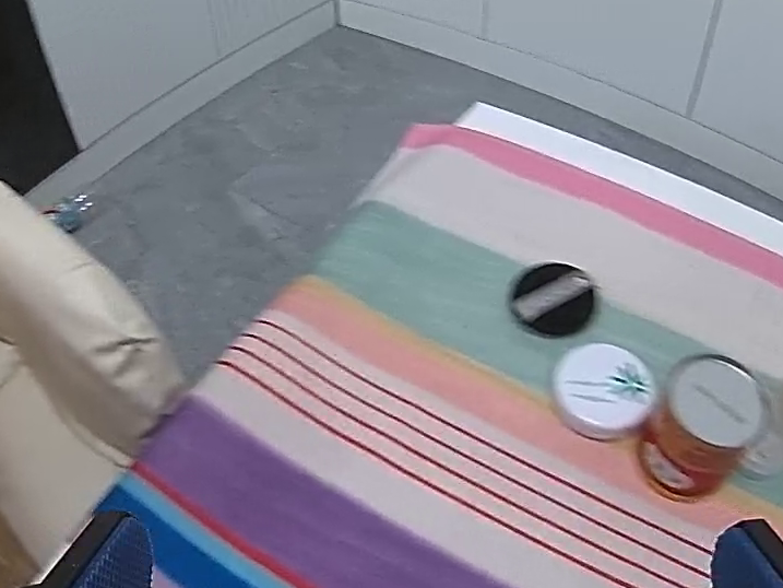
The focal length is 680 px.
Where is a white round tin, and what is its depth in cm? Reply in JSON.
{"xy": [605, 390], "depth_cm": 36.2}
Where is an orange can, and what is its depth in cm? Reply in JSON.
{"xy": [704, 424], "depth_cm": 29.9}
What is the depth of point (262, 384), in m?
0.377
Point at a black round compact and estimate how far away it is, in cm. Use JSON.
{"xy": [550, 298], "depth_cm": 40.5}
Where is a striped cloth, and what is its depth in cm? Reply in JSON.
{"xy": [425, 544], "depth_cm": 32.4}
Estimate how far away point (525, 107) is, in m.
1.339
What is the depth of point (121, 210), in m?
1.165
